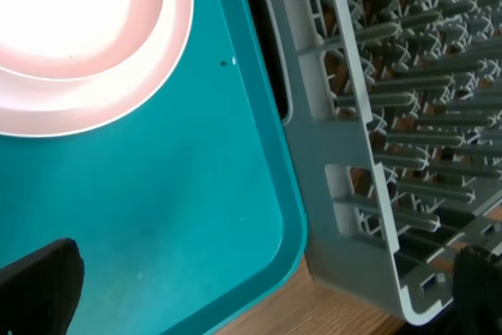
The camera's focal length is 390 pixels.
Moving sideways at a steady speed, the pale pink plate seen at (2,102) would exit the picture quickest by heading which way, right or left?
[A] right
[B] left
B
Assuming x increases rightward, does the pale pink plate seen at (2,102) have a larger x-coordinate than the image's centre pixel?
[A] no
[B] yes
A
